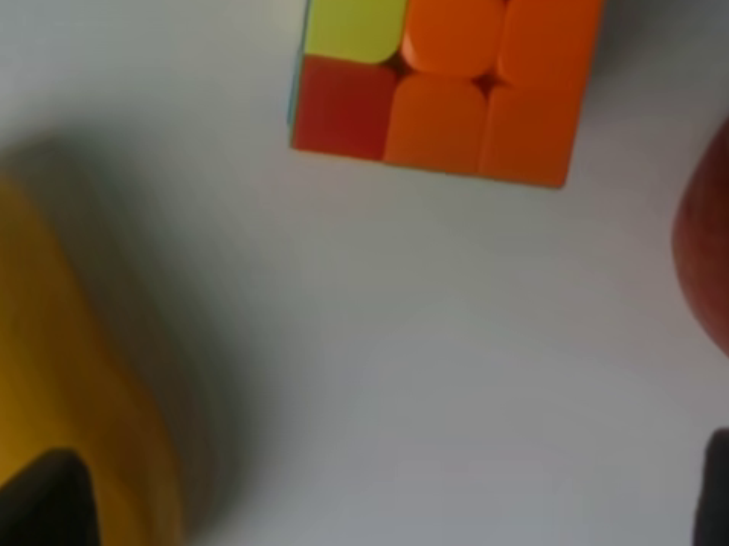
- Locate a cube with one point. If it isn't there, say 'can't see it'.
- <455, 25>
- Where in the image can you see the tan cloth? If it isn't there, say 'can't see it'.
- can't see it
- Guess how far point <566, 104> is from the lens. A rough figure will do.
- 7 inches
